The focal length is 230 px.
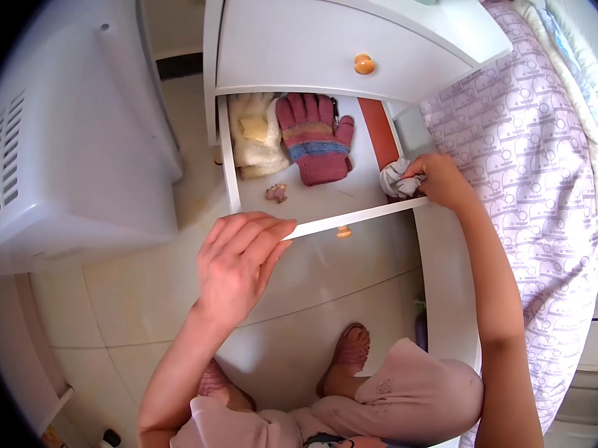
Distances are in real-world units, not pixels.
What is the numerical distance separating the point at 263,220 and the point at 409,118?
37.2 cm

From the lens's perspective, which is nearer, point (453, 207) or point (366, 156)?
point (453, 207)

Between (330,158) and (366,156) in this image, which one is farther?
(366,156)

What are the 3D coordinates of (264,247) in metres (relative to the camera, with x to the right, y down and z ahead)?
(-0.030, 0.020, 0.196)

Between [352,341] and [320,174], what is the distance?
399mm

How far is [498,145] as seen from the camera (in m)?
0.204

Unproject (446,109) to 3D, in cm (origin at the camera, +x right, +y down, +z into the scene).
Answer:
(23.2, -18.8, 28.1)

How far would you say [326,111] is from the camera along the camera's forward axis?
0.363 meters

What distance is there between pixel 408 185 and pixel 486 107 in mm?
177

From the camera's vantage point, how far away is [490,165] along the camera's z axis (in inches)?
8.70

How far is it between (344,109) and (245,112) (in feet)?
0.658

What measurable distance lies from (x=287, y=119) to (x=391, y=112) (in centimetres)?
18.9

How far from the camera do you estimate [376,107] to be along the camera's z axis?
14.60 inches

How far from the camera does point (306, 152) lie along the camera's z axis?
0.339 metres

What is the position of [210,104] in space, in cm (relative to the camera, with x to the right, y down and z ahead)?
(-10.6, -13.9, 22.7)

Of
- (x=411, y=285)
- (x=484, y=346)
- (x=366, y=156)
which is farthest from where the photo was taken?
(x=411, y=285)

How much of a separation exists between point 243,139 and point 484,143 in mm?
336

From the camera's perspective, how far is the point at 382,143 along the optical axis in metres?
0.389

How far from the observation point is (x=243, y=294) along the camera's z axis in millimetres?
190

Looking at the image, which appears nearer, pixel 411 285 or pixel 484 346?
pixel 484 346

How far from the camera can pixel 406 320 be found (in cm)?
58.3

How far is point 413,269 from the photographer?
60.1 cm

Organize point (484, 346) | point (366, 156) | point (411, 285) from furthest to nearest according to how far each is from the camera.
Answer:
1. point (411, 285)
2. point (366, 156)
3. point (484, 346)
